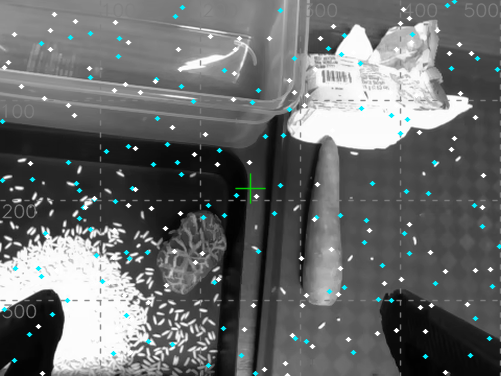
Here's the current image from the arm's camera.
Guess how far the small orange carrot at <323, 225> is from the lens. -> 26.4 cm
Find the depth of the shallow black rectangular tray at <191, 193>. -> 27.7 cm
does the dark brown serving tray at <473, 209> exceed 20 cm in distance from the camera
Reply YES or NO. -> YES
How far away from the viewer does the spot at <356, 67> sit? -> 30.0 cm
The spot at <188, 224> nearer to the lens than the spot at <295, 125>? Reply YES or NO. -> YES
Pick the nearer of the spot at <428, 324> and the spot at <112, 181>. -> The spot at <428, 324>
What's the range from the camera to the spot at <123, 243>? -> 26.0 cm
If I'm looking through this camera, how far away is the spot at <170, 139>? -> 26.6 cm
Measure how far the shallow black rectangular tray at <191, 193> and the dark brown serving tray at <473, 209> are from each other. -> 24.9 cm
